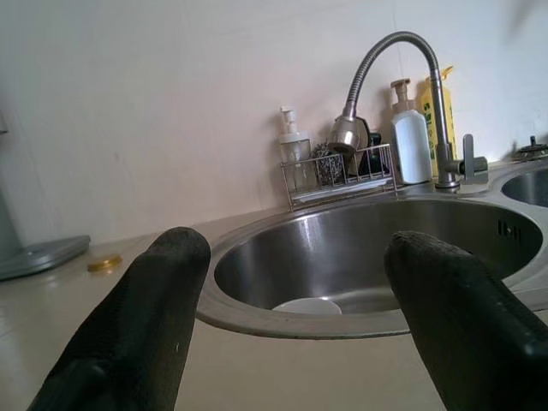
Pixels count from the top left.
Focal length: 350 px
Question: The dish at x=307, y=305 — depth? Round it.
Answer: roughly 0.53 m

Question: How far is the spot at pixel x=63, y=253 from where the picture was taken? Round it.
Answer: roughly 0.62 m

Question: Tell me the distance from the viewpoint to the spot at pixel x=296, y=28. Round it.
Answer: roughly 0.64 m

Question: Is the spot at pixel x=151, y=253 set back farther from the camera than the spot at pixel x=328, y=12? True or false?
Answer: false

Question: Distance of the spot at pixel x=454, y=62 from the lens? Round it.
Answer: roughly 0.65 m

Question: distance from camera to the spot at pixel x=274, y=121? Round it.
Answer: roughly 0.67 m

Question: Need depth of the spot at pixel x=306, y=148 from the camera. Round it.
Answer: roughly 0.64 m

